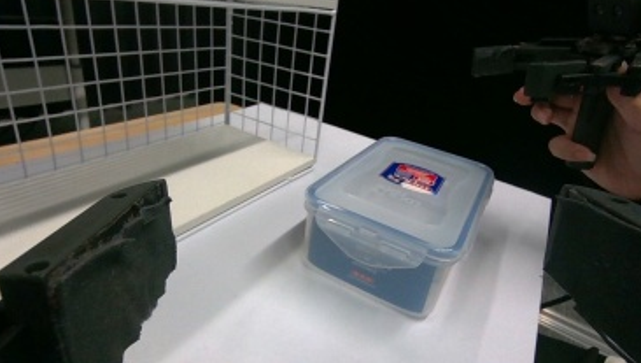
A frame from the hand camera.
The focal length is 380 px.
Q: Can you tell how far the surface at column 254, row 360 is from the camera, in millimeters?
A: That's 229 mm.
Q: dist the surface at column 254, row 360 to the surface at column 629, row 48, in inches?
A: About 13.9 in.
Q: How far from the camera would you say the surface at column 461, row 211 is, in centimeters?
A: About 29.3 cm from the camera.
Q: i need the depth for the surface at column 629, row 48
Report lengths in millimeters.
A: Estimated at 287 mm.
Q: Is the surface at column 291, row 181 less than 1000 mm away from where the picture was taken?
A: Yes
